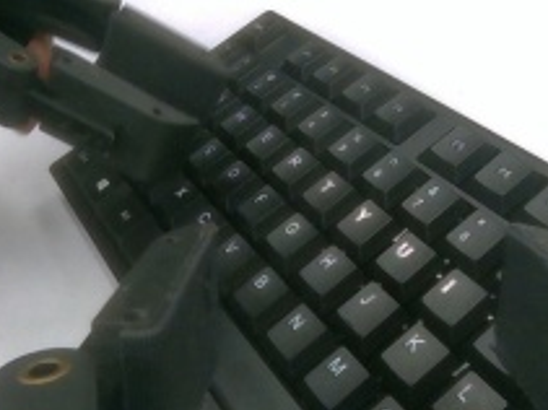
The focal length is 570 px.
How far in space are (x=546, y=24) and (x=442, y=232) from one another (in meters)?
0.132

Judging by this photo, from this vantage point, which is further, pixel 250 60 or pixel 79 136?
pixel 250 60

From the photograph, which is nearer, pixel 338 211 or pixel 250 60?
pixel 338 211

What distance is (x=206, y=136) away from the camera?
228 mm

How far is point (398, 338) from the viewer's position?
14.9 centimetres

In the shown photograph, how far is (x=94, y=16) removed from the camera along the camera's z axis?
19.4 cm

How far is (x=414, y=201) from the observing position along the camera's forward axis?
0.174 m

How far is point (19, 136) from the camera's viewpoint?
1.004ft

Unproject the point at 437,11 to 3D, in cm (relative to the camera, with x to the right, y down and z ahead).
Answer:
(7.9, -9.3, 26.9)

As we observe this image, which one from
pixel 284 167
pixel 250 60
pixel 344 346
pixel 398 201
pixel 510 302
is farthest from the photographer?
pixel 250 60

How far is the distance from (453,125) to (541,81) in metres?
0.058

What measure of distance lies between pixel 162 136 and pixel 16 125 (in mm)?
43

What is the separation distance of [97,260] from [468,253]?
0.147 meters

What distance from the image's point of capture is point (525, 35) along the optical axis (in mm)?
241

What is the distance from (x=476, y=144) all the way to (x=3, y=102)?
0.457 feet

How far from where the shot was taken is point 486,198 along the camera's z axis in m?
0.169

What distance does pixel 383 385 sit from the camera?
0.146m

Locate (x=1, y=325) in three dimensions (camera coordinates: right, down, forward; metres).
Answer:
(-0.106, 0.047, 0.225)

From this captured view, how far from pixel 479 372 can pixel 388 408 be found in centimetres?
2.5

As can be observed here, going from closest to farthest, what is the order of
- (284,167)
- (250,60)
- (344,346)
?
(344,346) < (284,167) < (250,60)

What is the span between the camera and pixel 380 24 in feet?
0.907

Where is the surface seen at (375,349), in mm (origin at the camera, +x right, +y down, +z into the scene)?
(28, 39, 151)
